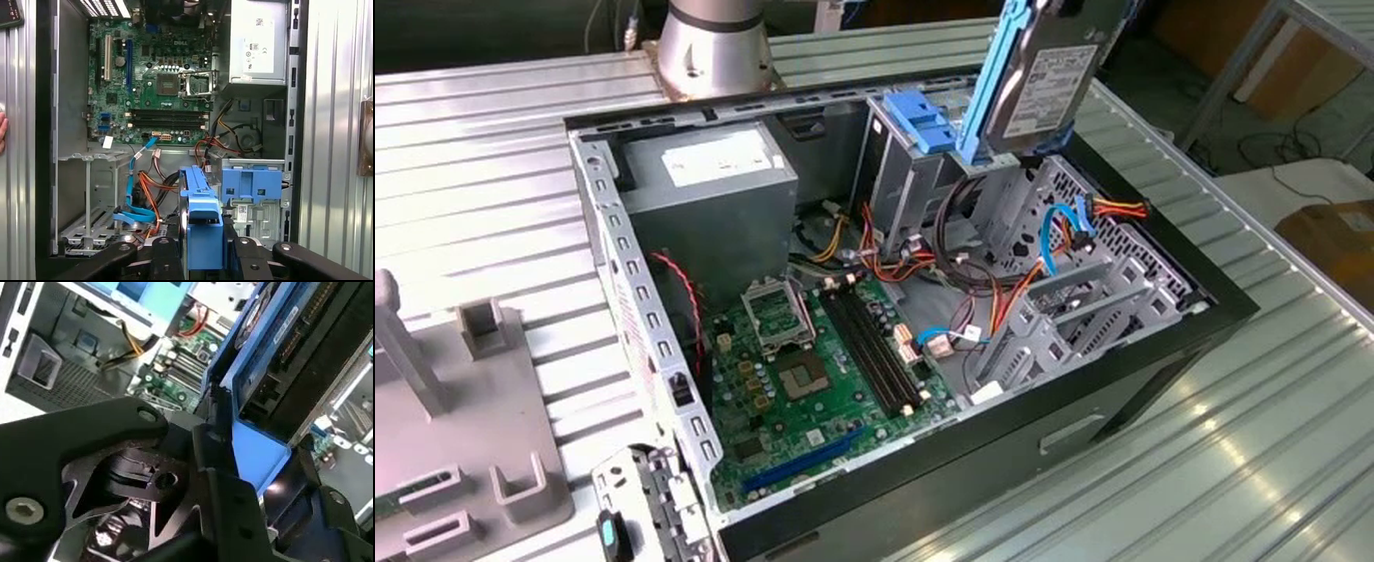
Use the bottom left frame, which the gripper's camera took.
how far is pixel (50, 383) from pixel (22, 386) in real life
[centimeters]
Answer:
3.2 cm
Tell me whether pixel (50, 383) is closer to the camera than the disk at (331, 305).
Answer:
no
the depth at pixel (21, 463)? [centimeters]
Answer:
7.8 cm
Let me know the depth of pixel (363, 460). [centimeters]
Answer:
43.1 cm
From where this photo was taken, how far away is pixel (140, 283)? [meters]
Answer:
0.286 m
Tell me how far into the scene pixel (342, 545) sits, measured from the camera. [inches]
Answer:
3.6 in
